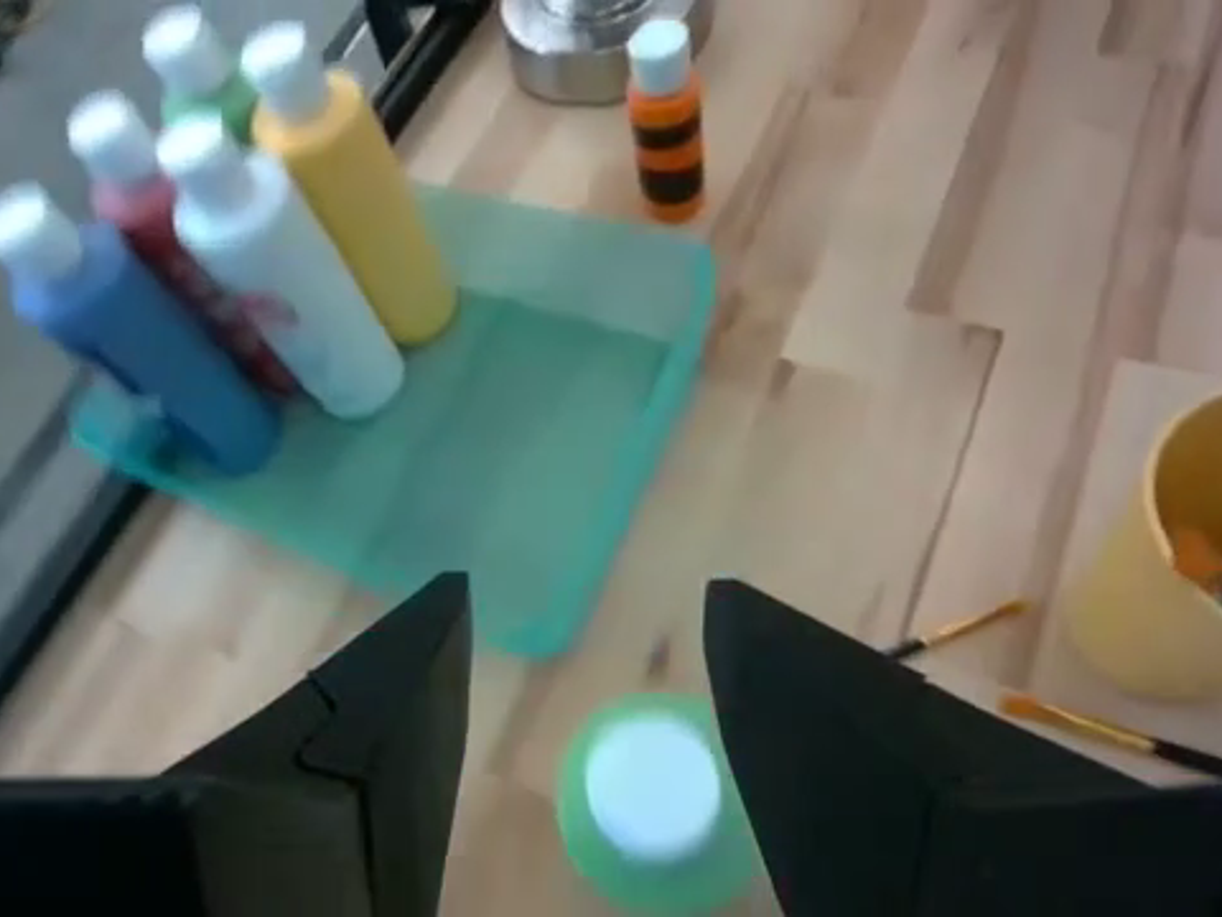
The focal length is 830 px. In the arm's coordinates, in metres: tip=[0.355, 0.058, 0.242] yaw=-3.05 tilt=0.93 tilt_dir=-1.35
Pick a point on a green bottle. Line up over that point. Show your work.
Green bottle: pixel (653, 796)
Spot straight below the gripper: (627, 742)
Error right in the image ~ 0.005 m
Error up in the image ~ -0.011 m
Image right, in the arm's axes = (cos(yaw), sin(yaw)) = (cos(-3.05), sin(-3.05)) = (-0.996, -0.091)
Image up, in the arm's axes = (-sin(yaw), cos(yaw)) = (0.091, -0.996)
Move = error right * image right + error up * image up = 0.005 * (-0.996, -0.091) + (-0.011) * (0.091, -0.996) = (-0.006, 0.011) m
New position = tip + move = (0.355, 0.058) + (-0.006, 0.011) = (0.349, 0.069) m
Length of the move = sqrt((-0.006)**2 + 0.011**2) = 0.013 m
Lined up to begin with (within 0.02 m)? 0.013 < 0.02, so yes
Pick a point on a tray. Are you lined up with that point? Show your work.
Tray: pixel (568, 472)
Spot straight below the gripper: (627, 742)
Error right in the image ~ -0.024 m
Error up in the image ~ 0.161 m
Image right, in the arm's axes = (cos(yaw), sin(yaw)) = (cos(-3.05), sin(-3.05)) = (-0.996, -0.091)
Image up, in the arm's axes = (-sin(yaw), cos(yaw)) = (0.091, -0.996)
Move = error right * image right + error up * image up = -0.024 * (-0.996, -0.091) + 0.161 * (0.091, -0.996) = (0.039, -0.158) m
New position = tip + move = (0.355, 0.058) + (0.039, -0.158) = (0.394, -0.100) m
Length of the move = sqrt(0.039**2 + (-0.158)**2) = 0.163 m
Lined up (within 0.02 m)? 0.163 >= 0.02, so no
